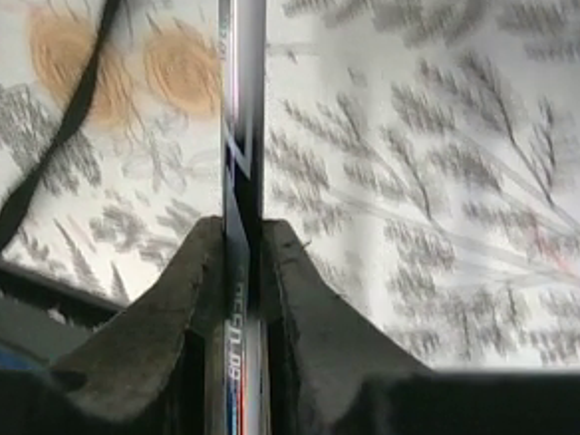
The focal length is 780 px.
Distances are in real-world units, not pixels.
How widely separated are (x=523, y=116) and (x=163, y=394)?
0.116 metres

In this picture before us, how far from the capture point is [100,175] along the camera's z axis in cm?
25.7

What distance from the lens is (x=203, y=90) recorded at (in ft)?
0.675

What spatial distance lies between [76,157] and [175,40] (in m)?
0.077

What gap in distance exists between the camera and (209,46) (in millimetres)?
194

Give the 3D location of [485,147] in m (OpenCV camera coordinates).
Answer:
(0.043, -0.016, 0.172)

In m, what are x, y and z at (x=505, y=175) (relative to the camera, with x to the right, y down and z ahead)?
(0.048, -0.010, 0.175)

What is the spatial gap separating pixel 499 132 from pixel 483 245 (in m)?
0.034

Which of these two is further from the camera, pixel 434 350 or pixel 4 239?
pixel 4 239

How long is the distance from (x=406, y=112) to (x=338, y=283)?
0.069 meters

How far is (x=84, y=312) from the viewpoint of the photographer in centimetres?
33.2

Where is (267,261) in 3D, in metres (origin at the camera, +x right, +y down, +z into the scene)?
(-0.004, 0.007, 0.126)

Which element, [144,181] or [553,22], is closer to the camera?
[553,22]

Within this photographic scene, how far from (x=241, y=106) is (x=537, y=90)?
0.068 m

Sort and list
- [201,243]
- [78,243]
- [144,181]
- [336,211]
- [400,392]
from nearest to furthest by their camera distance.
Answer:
[400,392] < [201,243] < [336,211] < [144,181] < [78,243]

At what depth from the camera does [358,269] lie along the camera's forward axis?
221mm

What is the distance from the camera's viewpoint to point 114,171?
25.1cm

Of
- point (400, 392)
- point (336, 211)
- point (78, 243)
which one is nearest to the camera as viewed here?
point (400, 392)

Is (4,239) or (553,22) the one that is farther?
(4,239)

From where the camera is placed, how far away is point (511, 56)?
0.155 m

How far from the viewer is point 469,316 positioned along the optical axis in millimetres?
210

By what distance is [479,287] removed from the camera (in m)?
0.201

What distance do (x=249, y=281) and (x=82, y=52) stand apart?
0.384ft
